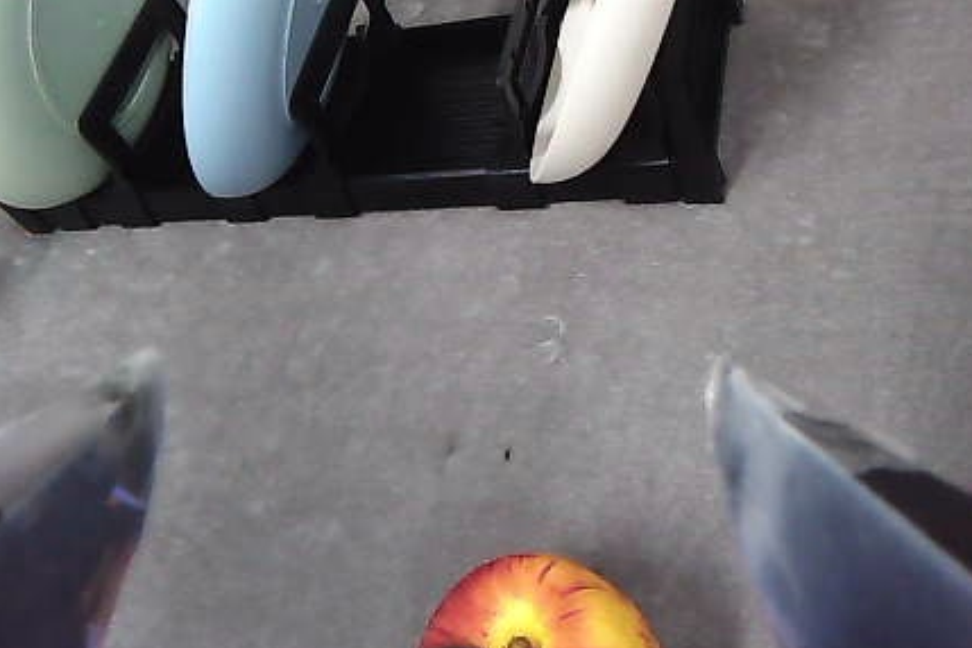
I need the offset from my fingertips to the apple at (549,635) along my own left/right, up/down and forward/back axes.
Answer:
3.0 cm to the right, 14.7 cm down, 10.6 cm forward
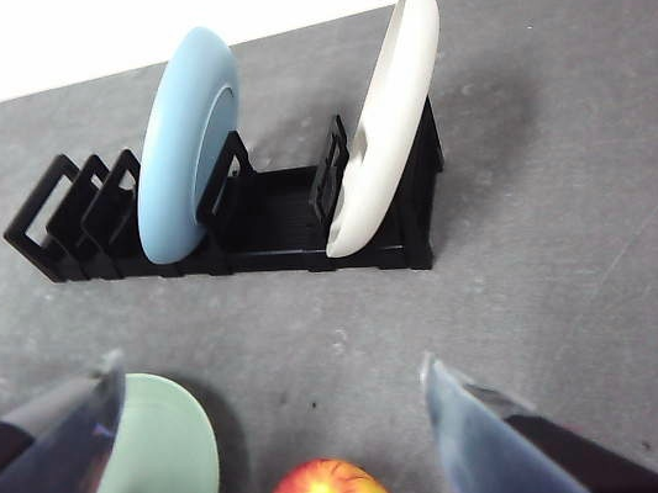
I need the offset from my fingertips to the blue plate at (187,141) along my own left/right, up/down and forward/back axes.
Answer:
6.2 cm to the left, 1.1 cm up, 28.2 cm forward
